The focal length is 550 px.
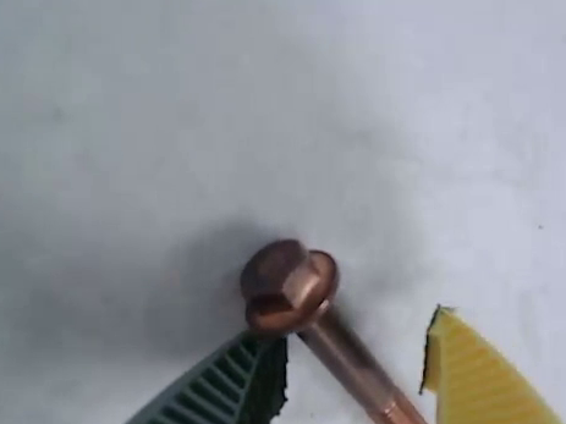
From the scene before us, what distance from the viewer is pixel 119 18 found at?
0.343 feet

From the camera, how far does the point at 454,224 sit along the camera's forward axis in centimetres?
14.8

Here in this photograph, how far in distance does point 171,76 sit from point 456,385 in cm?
8.1

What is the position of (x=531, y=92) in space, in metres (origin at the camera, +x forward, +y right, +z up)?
(0.151, 0.069, 0.033)

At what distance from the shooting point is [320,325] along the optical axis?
11.8 cm

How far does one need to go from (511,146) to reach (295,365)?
8.5 centimetres

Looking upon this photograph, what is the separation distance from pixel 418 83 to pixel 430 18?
1.5 cm

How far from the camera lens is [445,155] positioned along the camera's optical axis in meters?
0.142

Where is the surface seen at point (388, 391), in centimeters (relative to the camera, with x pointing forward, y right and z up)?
(13.9, 2.7, -4.6)

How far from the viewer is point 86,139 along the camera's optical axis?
10.6 cm

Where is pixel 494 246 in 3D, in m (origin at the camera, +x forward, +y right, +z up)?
(0.156, 0.061, -0.010)

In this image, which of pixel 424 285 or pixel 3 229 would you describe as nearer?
pixel 3 229

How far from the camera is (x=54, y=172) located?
4.13 inches

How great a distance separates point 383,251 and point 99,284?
68 mm

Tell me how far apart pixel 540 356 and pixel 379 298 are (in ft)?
0.235

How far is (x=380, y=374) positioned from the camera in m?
0.137

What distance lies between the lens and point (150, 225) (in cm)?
11.4

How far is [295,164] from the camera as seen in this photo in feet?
0.409

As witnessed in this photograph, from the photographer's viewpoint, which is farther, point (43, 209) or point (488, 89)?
point (488, 89)

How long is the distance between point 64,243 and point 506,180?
11.5 cm

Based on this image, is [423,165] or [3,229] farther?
[423,165]
